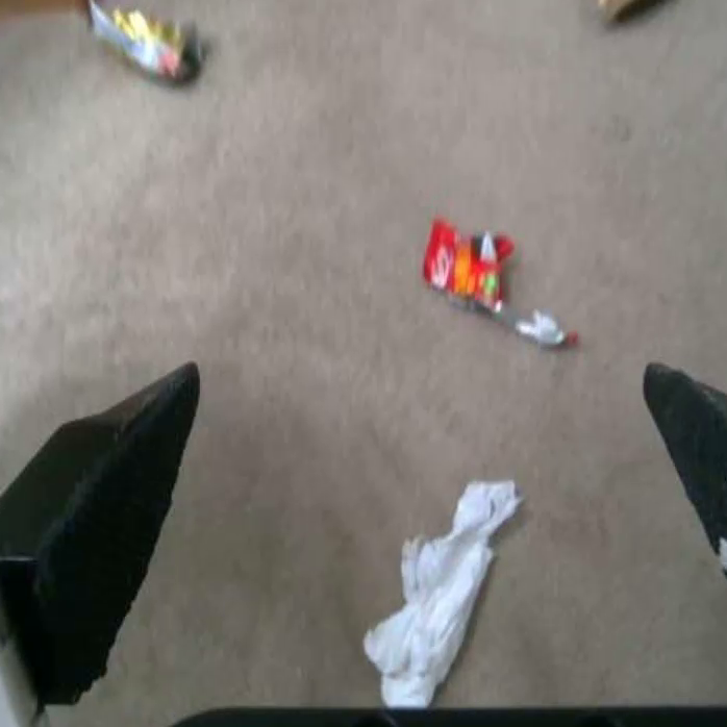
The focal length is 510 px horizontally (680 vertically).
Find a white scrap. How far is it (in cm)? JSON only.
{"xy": [437, 594], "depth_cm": 25.9}
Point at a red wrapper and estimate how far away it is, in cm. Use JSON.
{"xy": [472, 273], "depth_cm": 33.7}
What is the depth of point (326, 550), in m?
0.29
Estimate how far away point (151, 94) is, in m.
0.55
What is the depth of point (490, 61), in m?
0.43
